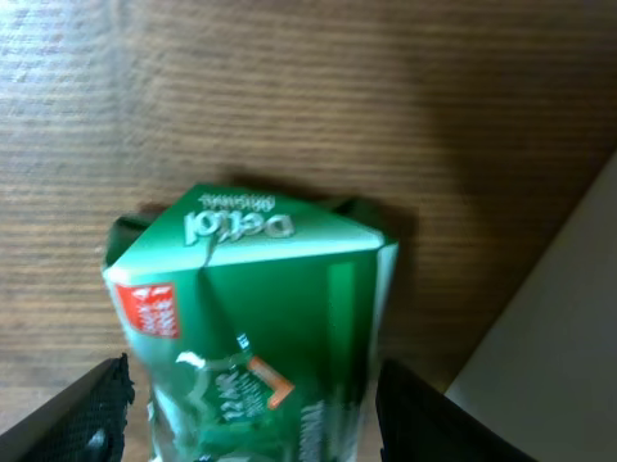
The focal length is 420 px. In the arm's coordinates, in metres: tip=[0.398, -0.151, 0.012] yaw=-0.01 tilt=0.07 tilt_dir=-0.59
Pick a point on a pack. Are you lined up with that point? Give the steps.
Pack: pixel (255, 308)
Going straight down, the gripper lands at: (251, 379)
Error right in the image ≈ 0.001 m
Error up in the image ≈ 0.024 m
Image right, in the arm's axes = (cos(yaw), sin(yaw)) = (cos(-0.01), sin(-0.01)) = (1.000, -0.010)
Image up, in the arm's axes = (-sin(yaw), cos(yaw)) = (0.010, 1.000)
Move = error right × image right + error up × image up = 0.001 × (1.000, -0.010) + 0.024 × (0.010, 1.000) = (0.001, 0.024) m
Goal = tip + move = (0.398, -0.151) + (0.001, 0.024) = (0.399, -0.127) m
Distance to move = √(0.001² + 0.024²) = 0.024 m
Lined up (within 0.02 m)? 0.024 ≥ 0.02, so no
